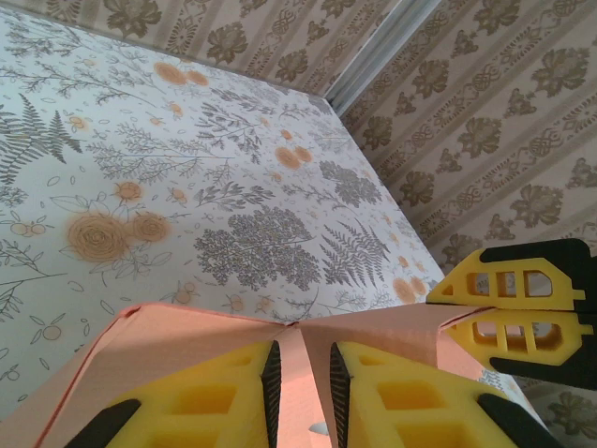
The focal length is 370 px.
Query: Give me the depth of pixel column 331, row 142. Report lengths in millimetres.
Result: 616 mm
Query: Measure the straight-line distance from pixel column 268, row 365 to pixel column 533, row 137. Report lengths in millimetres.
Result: 605 mm
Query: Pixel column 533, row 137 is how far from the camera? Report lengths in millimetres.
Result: 538 mm
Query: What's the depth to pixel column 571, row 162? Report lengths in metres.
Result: 0.508 m
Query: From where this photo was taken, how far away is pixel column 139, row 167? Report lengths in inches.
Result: 13.4 in
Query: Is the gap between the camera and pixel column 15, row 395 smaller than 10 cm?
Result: Nope
